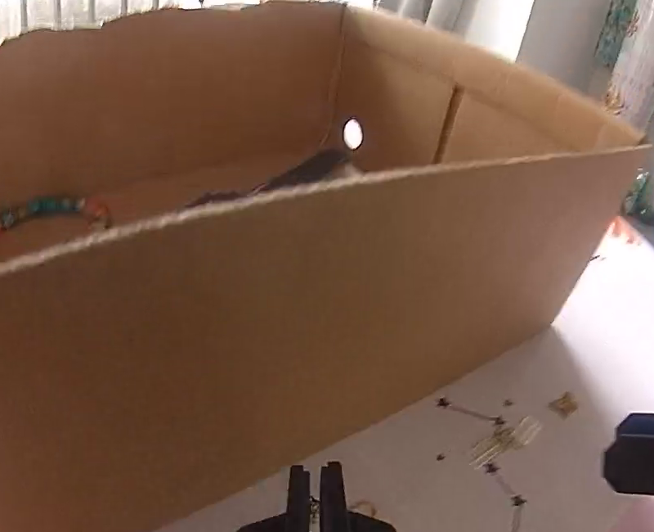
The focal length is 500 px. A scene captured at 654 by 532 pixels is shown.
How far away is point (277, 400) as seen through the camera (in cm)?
12.7

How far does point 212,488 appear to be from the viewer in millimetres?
140

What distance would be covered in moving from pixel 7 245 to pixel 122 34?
13.0 centimetres

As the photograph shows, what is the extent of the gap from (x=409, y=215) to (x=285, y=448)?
0.09m

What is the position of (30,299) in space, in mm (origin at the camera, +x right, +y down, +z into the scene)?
(-44, 3, 66)

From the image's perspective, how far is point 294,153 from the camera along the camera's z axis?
1.166 ft

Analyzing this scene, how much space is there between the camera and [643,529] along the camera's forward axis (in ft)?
0.52

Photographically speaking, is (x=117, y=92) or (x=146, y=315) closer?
(x=146, y=315)

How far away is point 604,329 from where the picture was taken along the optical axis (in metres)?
0.26

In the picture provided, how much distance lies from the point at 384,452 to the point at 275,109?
23.8cm

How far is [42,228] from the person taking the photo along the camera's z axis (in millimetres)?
248

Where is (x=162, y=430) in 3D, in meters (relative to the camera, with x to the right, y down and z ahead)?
(-0.038, 0.036, 0.106)

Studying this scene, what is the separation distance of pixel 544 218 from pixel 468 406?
0.289ft

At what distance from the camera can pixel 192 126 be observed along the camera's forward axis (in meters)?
0.30

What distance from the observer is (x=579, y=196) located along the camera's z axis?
15.9 cm

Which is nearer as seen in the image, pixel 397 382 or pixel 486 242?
pixel 486 242

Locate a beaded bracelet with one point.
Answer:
(37, 209)

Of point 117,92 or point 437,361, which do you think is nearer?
point 437,361
